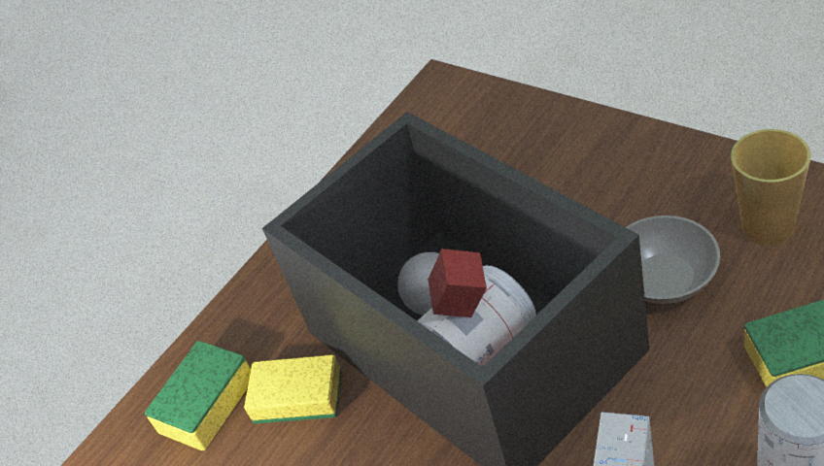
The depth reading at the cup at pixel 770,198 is 1.062m.
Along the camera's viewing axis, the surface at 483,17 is 2.638m out.
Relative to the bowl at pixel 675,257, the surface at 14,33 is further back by 1.924m.
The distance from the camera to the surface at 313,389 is 1.085m.
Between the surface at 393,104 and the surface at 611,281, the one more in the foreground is the surface at 611,281.
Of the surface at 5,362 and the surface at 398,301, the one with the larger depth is the surface at 5,362.
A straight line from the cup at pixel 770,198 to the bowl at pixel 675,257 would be 0.120m long.
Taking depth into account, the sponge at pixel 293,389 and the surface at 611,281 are 0.345m apart.
